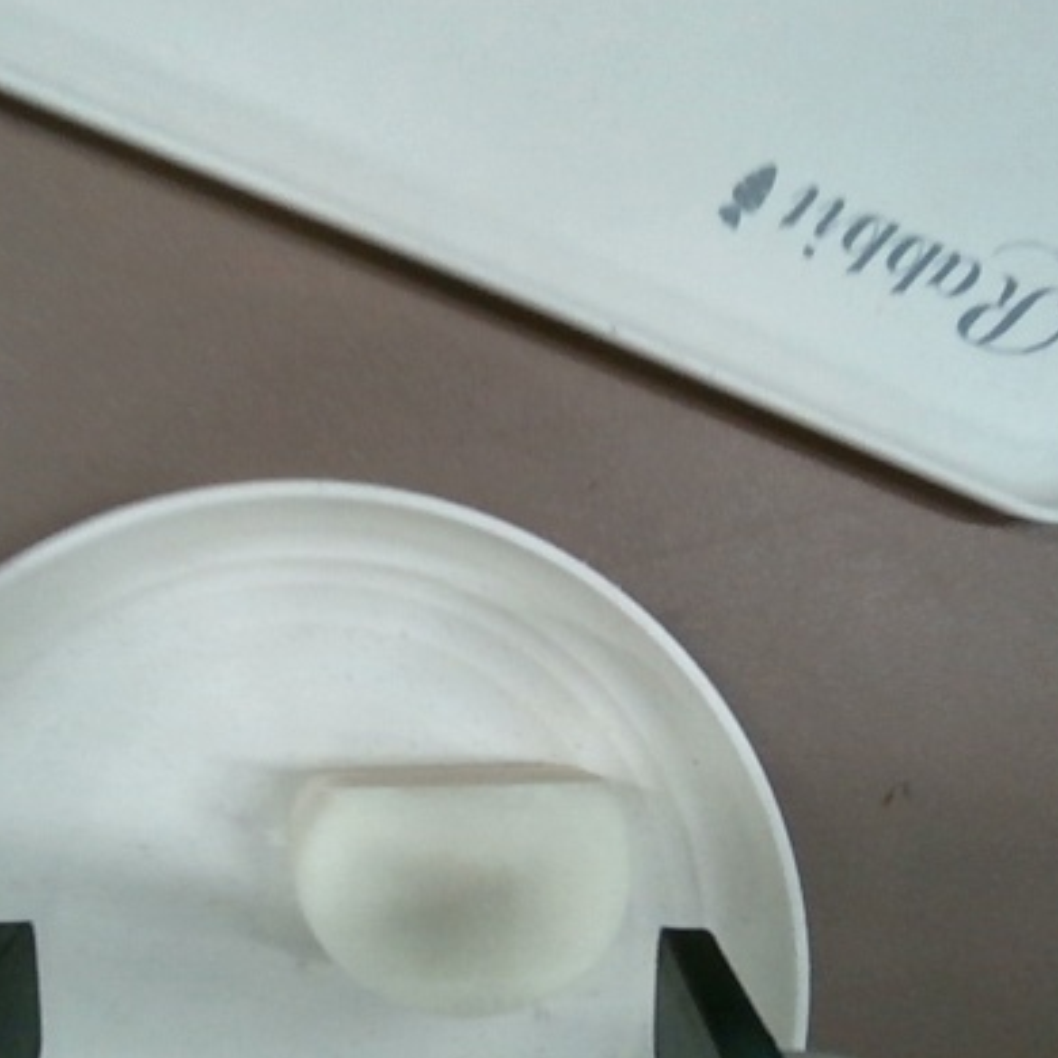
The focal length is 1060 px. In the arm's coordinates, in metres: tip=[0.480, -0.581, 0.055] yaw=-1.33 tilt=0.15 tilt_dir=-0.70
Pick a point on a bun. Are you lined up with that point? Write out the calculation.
Bun: pixel (459, 880)
Where the gripper would land: (339, 941)
Error right in the image ≈ 0.022 m
Error up in the image ≈ 0.010 m
Image right, in the arm's axes = (cos(yaw), sin(yaw)) = (cos(-1.33), sin(-1.33)) = (0.238, -0.971)
Image up, in the arm's axes = (-sin(yaw), cos(yaw)) = (0.971, 0.238)
Move = error right × image right + error up × image up = 0.022 × (0.238, -0.971) + 0.010 × (0.971, 0.238) = (0.015, -0.019) m
Target = tip + move = (0.480, -0.581) + (0.015, -0.019) = (0.495, -0.600) m
Length of the move = √(0.015² + (-0.019)²) = 0.024 m
Lined up (within 0.02 m)? 0.024 ≥ 0.02, so no
